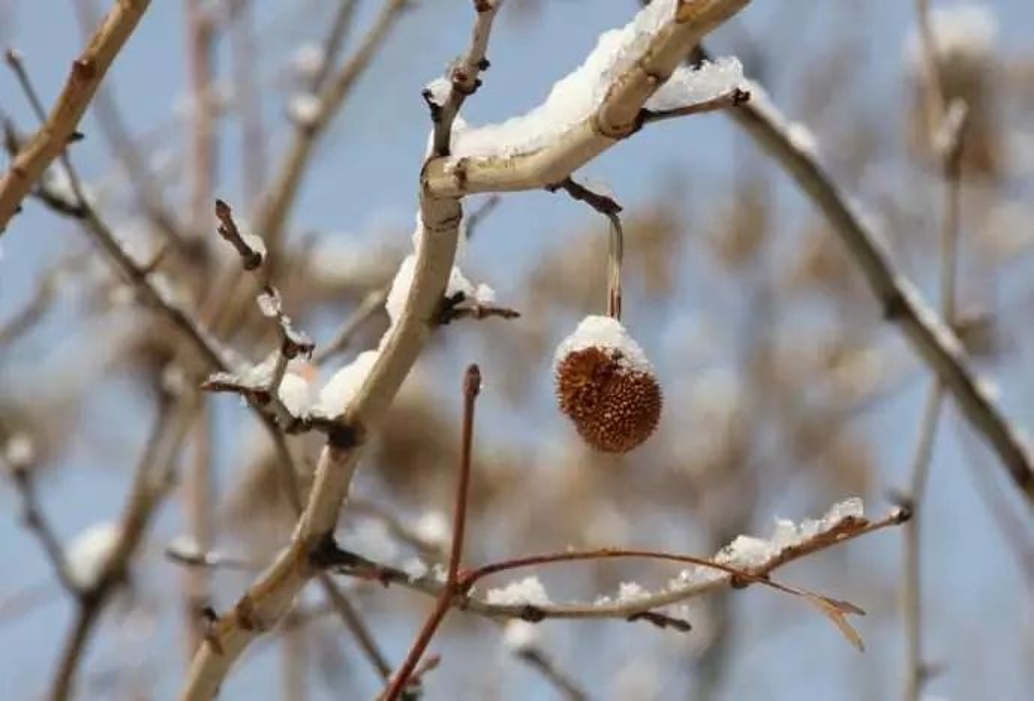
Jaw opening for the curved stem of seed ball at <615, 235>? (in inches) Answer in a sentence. The width across the curved stem of seed ball at <615, 235> works out to 0.1 in.
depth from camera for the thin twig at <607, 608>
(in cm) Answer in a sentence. Seen from the camera, the thin twig at <607, 608> lies at a depth of 49.9 cm.
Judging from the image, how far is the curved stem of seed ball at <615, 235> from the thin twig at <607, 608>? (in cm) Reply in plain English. Straight-line distance, the curved stem of seed ball at <615, 235> to the thin twig at <607, 608>: 8.3 cm.
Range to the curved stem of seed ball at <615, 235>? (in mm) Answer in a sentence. The depth of the curved stem of seed ball at <615, 235> is 498 mm.
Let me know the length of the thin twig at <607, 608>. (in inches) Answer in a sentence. In real life, the thin twig at <607, 608> is about 5.1 in long.
